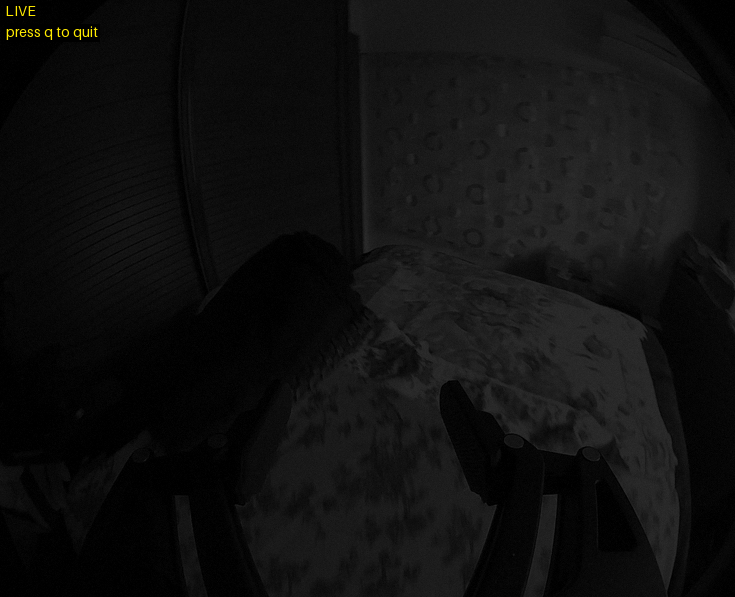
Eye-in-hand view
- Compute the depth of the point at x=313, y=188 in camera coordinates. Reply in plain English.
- The depth at the point at x=313, y=188 is 95.2cm.
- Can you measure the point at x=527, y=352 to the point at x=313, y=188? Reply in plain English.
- The distance separating the point at x=527, y=352 and the point at x=313, y=188 is roughly 89.4cm.
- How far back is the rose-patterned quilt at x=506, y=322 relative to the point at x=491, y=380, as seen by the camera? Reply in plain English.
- The range offset of the rose-patterned quilt at x=506, y=322 beyond the point at x=491, y=380 is 23.5cm.
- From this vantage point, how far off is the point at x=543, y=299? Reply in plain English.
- Seen from the camera, the point at x=543, y=299 lies at a depth of 105.1cm.
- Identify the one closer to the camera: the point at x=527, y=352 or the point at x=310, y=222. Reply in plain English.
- Of the point at x=527, y=352 and the point at x=310, y=222, nearest the camera position is the point at x=527, y=352.
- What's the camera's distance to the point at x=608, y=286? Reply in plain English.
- The point at x=608, y=286 is at a depth of 134.7cm.
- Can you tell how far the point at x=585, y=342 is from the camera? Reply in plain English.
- The point at x=585, y=342 lies at roughly 81.7cm from the camera.
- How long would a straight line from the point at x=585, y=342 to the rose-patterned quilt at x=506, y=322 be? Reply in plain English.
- The straight-line distance between the point at x=585, y=342 and the rose-patterned quilt at x=506, y=322 is 32.5cm.
